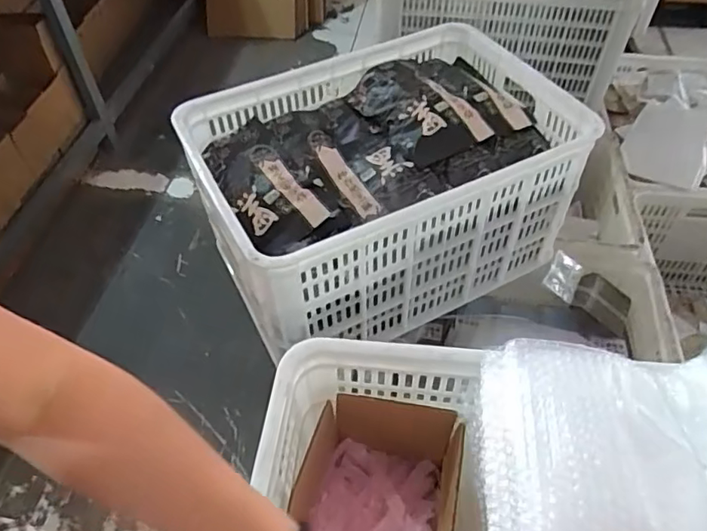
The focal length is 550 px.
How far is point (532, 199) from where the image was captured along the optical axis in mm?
931

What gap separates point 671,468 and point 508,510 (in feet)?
0.49

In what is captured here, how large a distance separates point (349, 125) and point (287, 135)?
0.401ft

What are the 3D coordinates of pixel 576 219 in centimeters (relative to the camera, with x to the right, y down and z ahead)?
(60.9, -12.7, 148.1)

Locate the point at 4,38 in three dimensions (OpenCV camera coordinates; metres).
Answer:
(-1.024, -0.669, 1.593)

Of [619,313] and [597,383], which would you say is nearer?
[597,383]

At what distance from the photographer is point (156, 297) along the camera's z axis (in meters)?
1.64

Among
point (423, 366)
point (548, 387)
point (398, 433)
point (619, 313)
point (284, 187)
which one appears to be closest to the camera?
point (548, 387)

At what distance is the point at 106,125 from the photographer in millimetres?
1900

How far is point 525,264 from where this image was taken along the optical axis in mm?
1096

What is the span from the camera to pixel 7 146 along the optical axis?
1.55m

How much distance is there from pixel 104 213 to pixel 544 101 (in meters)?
1.45

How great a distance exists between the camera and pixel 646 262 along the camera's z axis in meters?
1.13

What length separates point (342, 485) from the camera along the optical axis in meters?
0.72

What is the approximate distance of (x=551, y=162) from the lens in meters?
0.86

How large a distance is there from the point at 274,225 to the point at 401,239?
8.94 inches

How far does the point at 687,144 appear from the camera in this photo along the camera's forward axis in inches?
54.53

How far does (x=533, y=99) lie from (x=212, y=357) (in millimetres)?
1082

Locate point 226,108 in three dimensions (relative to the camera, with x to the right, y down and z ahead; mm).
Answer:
(-220, -274, 943)

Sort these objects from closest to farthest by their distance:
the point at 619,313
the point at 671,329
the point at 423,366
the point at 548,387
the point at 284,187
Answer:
the point at 548,387, the point at 423,366, the point at 284,187, the point at 671,329, the point at 619,313

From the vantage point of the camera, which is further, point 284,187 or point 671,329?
point 671,329

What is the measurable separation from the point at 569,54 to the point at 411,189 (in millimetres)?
756
